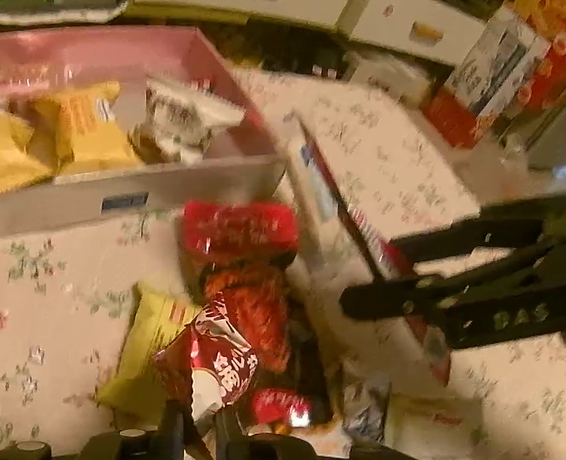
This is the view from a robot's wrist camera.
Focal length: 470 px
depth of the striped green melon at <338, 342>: not in view
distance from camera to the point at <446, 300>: 0.174 m
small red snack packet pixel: <215, 364>
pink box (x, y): <85, 58>
